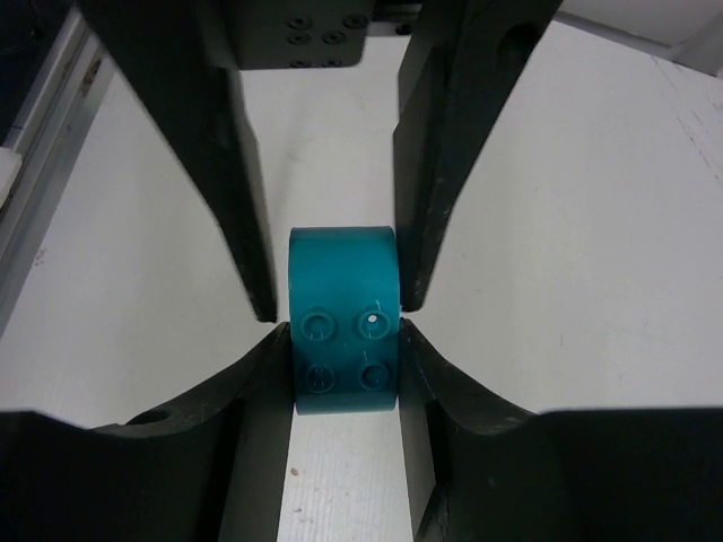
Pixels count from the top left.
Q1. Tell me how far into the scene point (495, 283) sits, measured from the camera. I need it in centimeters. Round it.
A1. Maybe 39 centimeters.

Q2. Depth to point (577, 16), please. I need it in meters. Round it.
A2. Depth: 0.64 meters.

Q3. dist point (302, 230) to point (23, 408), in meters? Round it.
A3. They're about 0.26 meters apart.

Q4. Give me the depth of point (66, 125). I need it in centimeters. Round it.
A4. Around 35 centimeters.

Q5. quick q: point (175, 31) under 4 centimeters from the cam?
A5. No

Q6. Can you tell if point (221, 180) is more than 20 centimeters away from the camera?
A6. No

